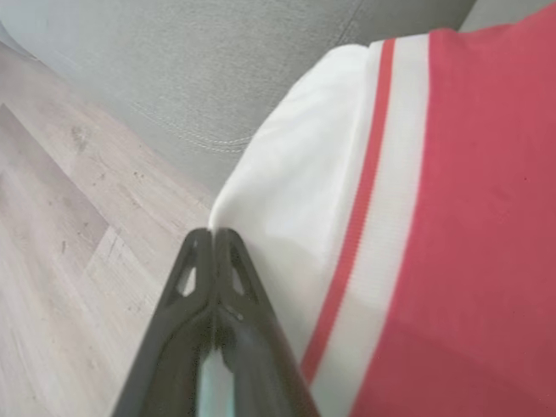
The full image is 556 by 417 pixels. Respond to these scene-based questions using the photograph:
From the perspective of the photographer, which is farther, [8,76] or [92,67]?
[8,76]

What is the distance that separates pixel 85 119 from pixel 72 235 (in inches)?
14.84

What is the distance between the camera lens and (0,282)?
3.925 feet

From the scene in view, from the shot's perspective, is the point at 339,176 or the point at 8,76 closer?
the point at 339,176

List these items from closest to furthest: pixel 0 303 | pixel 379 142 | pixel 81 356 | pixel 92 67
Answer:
pixel 379 142 → pixel 92 67 → pixel 81 356 → pixel 0 303

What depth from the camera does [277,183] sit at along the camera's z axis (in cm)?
11.5

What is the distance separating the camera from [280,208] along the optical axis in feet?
0.371

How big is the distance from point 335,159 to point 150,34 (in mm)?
381

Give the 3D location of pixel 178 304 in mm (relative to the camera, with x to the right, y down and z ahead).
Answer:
(-19, 19, 80)

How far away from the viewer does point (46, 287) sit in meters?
1.045

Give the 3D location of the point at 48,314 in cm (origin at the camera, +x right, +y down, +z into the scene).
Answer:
(-59.0, 27.7, 99.7)

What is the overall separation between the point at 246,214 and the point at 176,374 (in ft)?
0.168

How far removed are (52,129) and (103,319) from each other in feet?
2.498

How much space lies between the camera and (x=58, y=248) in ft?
3.500

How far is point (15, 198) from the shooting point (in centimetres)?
130.8

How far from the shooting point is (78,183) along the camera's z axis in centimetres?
110.4

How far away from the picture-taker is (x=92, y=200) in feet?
3.405

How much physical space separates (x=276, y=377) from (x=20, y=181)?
60.86 inches

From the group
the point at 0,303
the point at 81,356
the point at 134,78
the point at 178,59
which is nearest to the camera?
the point at 178,59

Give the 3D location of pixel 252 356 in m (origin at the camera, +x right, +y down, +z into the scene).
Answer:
(-0.004, 0.025, 0.071)

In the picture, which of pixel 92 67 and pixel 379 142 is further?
pixel 92 67

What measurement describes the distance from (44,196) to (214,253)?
1302 mm

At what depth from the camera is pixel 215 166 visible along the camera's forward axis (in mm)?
386
